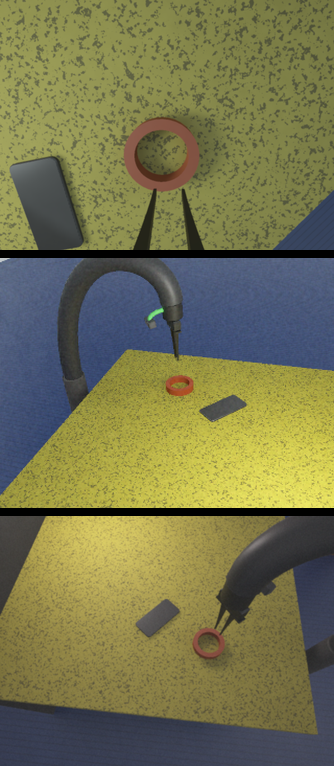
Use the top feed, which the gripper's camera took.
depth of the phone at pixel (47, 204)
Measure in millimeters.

around 289 millimeters

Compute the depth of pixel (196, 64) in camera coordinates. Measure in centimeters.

around 26.0 centimeters

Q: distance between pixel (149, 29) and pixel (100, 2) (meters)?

around 0.073 meters

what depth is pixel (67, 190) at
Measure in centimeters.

around 28.8 centimeters

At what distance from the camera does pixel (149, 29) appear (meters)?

around 0.253 meters

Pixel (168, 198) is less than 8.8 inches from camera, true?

no

